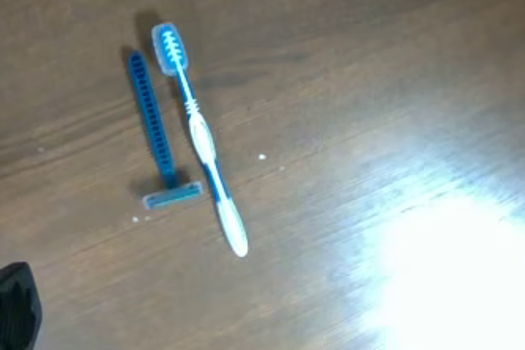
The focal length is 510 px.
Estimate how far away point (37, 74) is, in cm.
37.2
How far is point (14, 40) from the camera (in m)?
0.368
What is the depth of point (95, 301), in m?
0.394
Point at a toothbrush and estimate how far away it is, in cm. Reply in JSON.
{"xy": [172, 59], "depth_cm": 36.7}
